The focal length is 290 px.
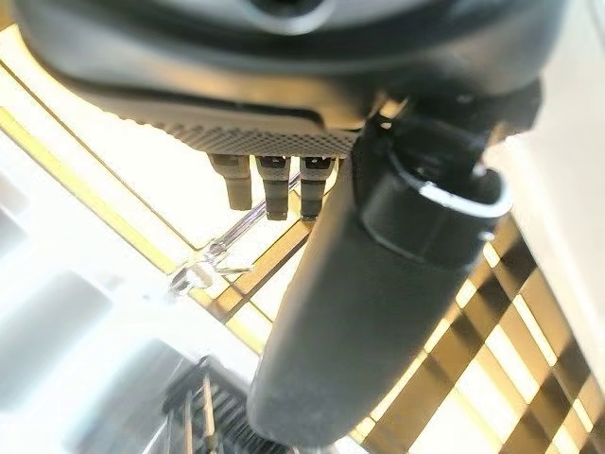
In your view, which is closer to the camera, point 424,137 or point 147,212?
point 424,137

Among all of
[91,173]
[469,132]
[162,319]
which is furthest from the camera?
[91,173]

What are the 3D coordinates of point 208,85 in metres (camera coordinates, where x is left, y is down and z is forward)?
(0.019, -0.026, 0.049)

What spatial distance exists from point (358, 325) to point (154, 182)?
655 mm

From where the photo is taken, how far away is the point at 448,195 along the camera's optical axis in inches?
2.11

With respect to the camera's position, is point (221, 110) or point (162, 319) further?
point (162, 319)

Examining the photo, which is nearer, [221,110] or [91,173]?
[221,110]

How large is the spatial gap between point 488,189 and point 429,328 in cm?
3.4

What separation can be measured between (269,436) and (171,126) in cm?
11.1

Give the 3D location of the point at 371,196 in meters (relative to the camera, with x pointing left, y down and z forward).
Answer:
(-0.010, -0.008, 0.055)

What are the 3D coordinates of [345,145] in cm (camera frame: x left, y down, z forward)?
(-0.7, -2.3, 7.0)

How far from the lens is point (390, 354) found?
0.072 meters

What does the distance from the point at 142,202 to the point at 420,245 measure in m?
0.680

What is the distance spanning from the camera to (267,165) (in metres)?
0.147

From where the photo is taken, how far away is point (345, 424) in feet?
0.298

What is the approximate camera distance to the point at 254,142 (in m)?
0.071

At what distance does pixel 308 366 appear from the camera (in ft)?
0.264

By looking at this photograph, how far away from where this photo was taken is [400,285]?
0.200ft

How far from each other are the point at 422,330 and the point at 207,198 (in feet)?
2.108

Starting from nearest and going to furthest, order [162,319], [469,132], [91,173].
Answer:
[469,132] < [162,319] < [91,173]

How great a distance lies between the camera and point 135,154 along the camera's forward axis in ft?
1.934

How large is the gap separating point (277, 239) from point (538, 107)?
2.090ft

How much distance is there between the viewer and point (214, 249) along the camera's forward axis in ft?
1.674
